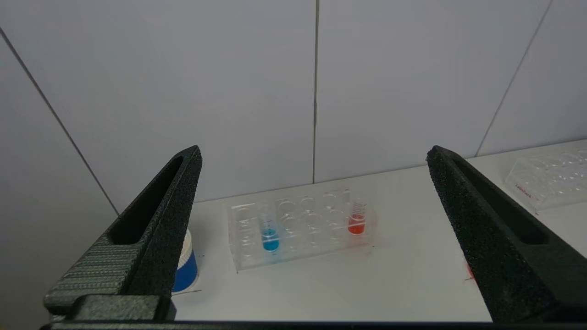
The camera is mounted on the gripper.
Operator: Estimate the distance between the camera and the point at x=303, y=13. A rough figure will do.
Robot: Somewhere near 16 inches.
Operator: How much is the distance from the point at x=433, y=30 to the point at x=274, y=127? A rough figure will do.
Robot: I get 12 inches.
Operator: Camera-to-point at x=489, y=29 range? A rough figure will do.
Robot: Its depth is about 19 inches.
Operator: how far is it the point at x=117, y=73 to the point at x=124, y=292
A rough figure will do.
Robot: Roughly 17 inches.
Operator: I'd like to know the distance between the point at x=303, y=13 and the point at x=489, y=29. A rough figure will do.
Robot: It's about 13 inches.
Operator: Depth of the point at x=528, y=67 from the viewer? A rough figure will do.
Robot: Around 22 inches.
